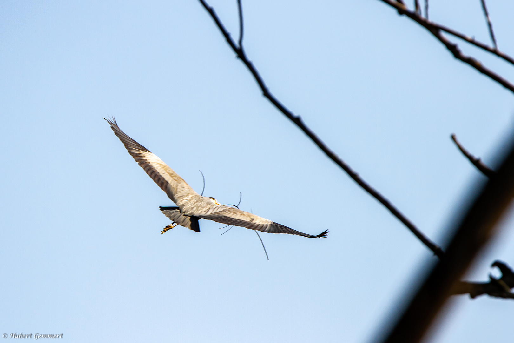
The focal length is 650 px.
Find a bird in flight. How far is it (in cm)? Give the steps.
Location: (192, 198)
Endpoints: (105, 119), (324, 236)
Span in pixels = √((324 - 105)² + (236 - 119)²) = 248 px
Real span ≈ 169.4 cm
Depth = focal length × real span / span in pixels = 650 × 169.4 / 248 = 444.0 cm
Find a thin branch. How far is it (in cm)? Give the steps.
Location: (474, 159)
Endpoints: (451, 137), (492, 176)
Span in pixels = √((492 - 451)² + (176 - 137)²) = 57 px
Real span ≈ 16.1 cm
Depth = focal length × real span / span in pixels = 650 × 16.1 / 57 = 183.6 cm
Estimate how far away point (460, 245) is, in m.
1.72
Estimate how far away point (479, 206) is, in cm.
171.1
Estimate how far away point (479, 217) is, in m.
1.71
